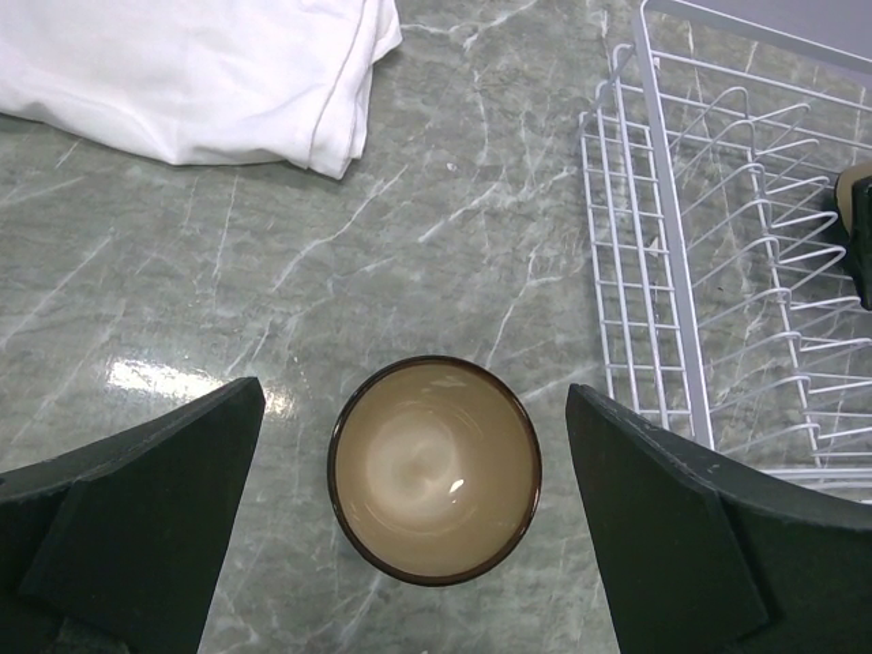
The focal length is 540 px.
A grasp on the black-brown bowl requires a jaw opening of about 11.1cm.
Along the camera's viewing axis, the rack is 28.2cm out.
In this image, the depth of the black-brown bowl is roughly 32.2cm.
